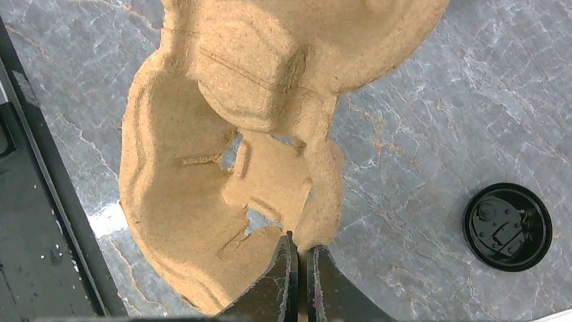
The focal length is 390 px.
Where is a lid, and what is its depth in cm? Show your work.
Position in the image: (506, 219)
Endpoints: (476, 195), (540, 260)
Size in pixels = √((540 - 476)² + (260 - 195)²) = 91 px
True size ≈ 8.8 cm
Distance from the camera = focal length × true size / size in pixels = 390 × 8.8 / 91 = 37.7 cm
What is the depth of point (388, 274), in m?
0.40
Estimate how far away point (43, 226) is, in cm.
37.5
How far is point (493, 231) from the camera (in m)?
0.41
